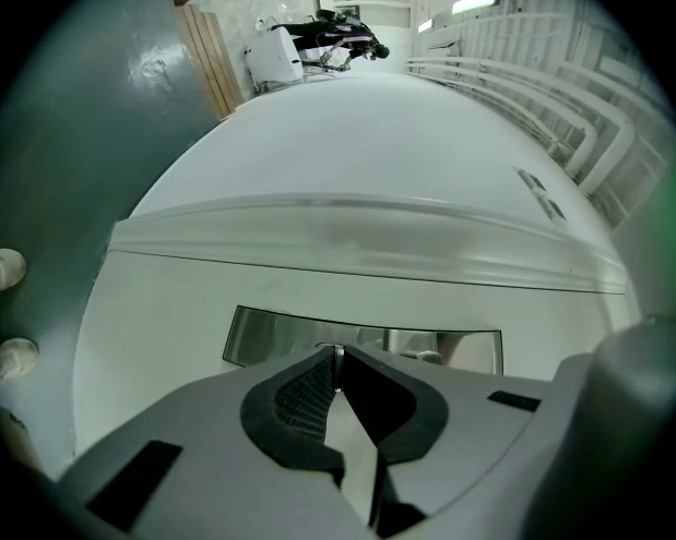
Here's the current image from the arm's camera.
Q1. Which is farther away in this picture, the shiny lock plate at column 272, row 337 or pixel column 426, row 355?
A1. The shiny lock plate at column 272, row 337 is farther.

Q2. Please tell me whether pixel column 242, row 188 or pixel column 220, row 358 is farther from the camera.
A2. Probably pixel column 242, row 188.

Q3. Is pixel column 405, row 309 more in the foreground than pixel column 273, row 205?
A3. yes

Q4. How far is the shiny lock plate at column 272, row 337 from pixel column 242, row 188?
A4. About 281 millimeters apart.

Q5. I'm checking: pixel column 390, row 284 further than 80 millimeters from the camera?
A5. yes

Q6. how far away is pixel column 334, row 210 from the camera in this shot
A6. It's about 210 millimeters away.

